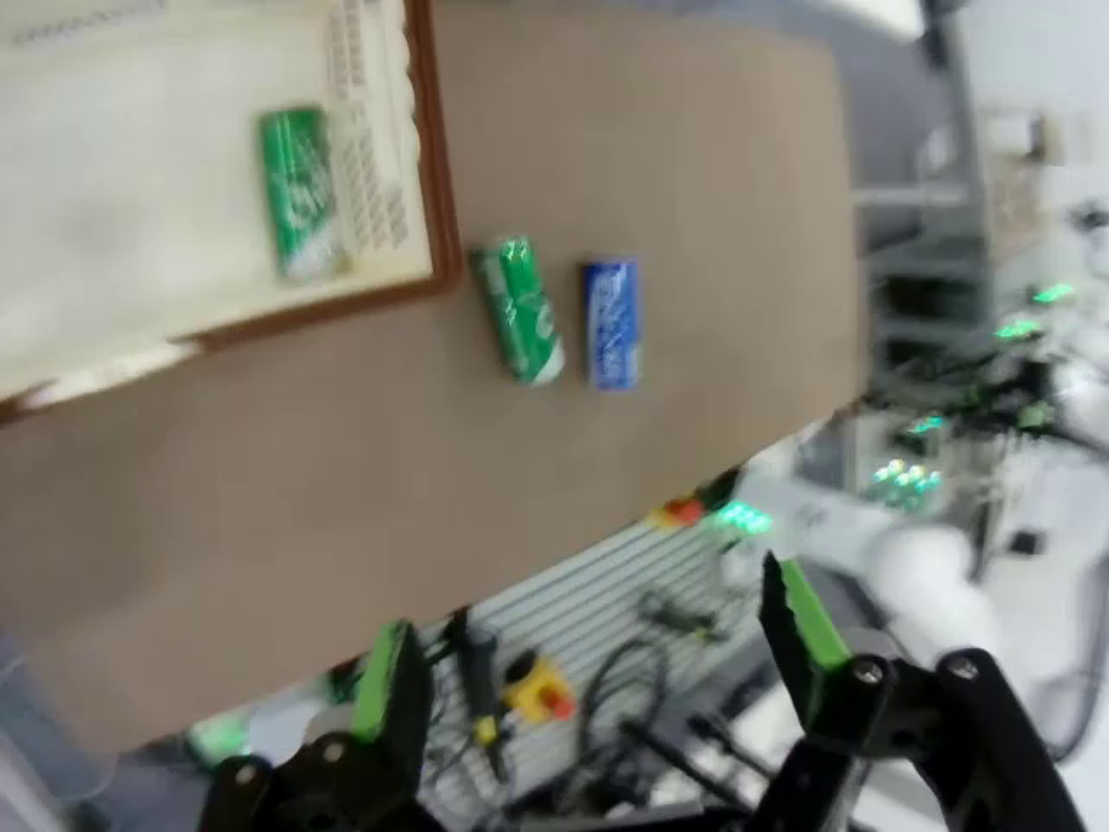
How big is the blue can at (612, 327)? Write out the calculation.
Real size: about 12.8 cm
Edges: (612, 259), (612, 389)
Size in pixels = 389 - 259 = 130 px
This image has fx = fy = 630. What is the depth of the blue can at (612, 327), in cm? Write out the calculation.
Distance from the camera = focal length * real size / size in pixels = 630 * 12.8 / 130 = 62.0 cm
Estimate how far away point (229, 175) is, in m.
0.409
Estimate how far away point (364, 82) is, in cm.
34.8
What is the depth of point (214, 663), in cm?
48.3
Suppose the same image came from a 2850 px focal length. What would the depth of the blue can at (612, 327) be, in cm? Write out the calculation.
Distance from the camera = focal length * real size / size in pixels = 2850 * 12.8 / 130 = 280.6 cm
